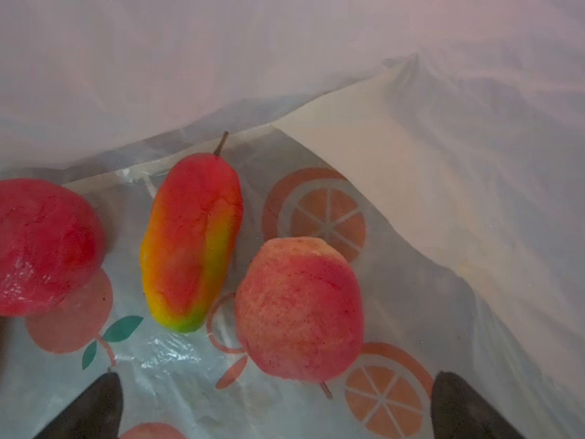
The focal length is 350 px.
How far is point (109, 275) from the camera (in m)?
0.20
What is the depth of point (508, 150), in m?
0.24
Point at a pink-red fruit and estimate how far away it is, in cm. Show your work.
Location: (300, 309)
Endpoints: (235, 310), (362, 310)
Size in pixels = 362 - 235 = 127 px
Real size ≈ 5.6 cm
Distance from the camera = focal length · real size / size in pixels = 350 · 5.6 / 127 = 15.4 cm
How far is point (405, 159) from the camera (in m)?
0.23
